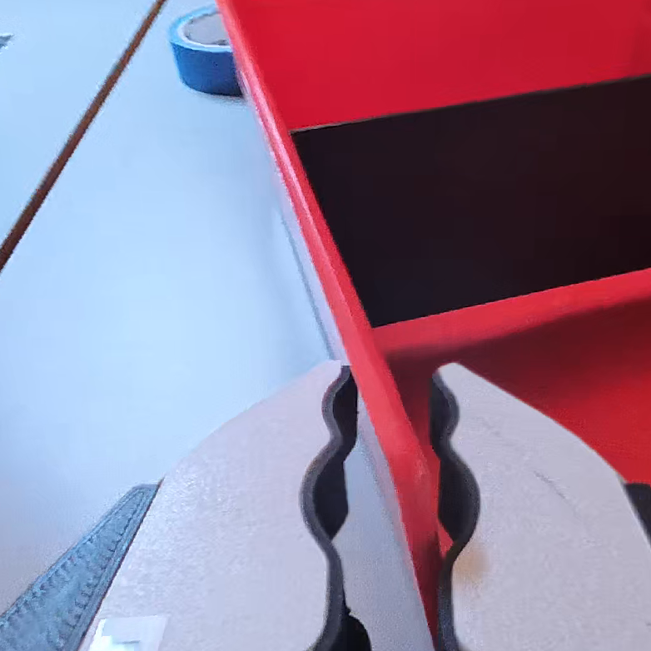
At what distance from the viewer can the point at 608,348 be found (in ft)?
0.739

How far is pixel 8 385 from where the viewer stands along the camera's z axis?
0.260 meters

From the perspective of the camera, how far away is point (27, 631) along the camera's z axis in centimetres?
7.3

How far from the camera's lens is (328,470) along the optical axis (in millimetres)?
96

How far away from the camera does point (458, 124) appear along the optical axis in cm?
19.9

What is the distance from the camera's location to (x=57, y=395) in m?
0.252

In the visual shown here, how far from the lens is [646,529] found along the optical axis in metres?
0.079

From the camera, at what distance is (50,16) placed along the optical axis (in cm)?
59.6

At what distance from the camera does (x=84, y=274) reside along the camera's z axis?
0.311 metres
